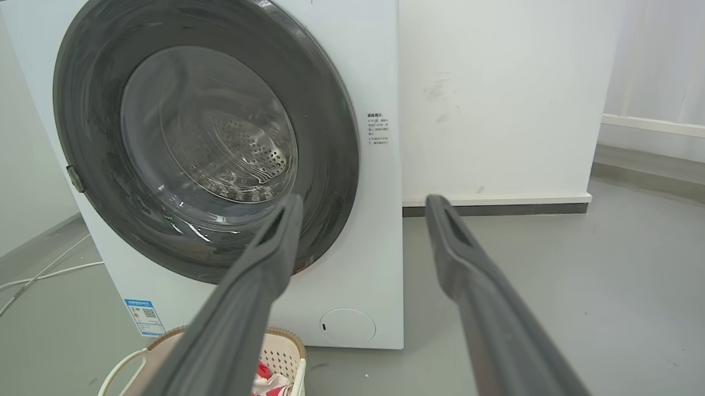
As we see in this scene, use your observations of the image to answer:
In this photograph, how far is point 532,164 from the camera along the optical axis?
3.421 feet

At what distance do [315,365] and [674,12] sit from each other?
1697 millimetres

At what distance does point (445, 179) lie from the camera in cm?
110.8

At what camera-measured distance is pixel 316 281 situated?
596 millimetres

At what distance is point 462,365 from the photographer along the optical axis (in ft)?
2.094

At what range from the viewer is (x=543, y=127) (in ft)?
3.236

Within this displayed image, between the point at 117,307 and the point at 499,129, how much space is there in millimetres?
1264

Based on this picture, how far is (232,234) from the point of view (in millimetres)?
542

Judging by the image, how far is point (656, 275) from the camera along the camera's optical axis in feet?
2.612

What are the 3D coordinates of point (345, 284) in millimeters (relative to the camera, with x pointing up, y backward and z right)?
(-161, -594, -14)

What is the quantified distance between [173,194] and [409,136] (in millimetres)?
712

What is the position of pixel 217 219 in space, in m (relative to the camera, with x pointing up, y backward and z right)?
(-0.039, -0.577, -0.247)

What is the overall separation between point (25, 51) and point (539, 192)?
1336 millimetres

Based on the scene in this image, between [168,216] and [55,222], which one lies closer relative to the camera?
[168,216]

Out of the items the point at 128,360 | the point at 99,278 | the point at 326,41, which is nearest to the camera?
the point at 326,41

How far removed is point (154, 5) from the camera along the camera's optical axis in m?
0.385

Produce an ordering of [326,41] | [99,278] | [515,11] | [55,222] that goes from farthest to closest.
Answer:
[55,222]
[99,278]
[515,11]
[326,41]

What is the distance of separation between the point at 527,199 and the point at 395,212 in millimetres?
798

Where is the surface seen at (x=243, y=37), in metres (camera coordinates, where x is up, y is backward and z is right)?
(0.203, -0.391, -0.139)

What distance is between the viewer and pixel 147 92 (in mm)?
492

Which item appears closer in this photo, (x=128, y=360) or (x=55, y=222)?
(x=128, y=360)

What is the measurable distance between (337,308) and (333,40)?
477 millimetres

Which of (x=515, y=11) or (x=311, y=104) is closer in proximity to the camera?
(x=311, y=104)
